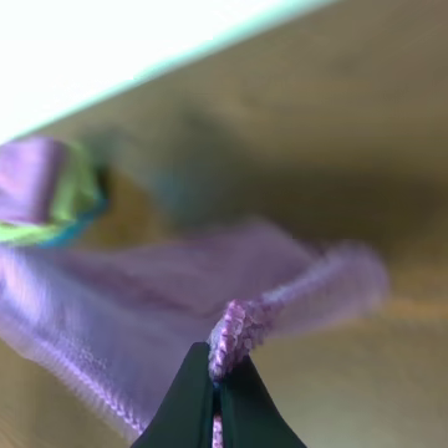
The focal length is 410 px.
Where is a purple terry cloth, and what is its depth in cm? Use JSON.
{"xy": [9, 199], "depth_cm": 52.7}
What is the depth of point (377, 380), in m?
0.27
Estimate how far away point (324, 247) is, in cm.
32.9
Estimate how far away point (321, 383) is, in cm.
29.4
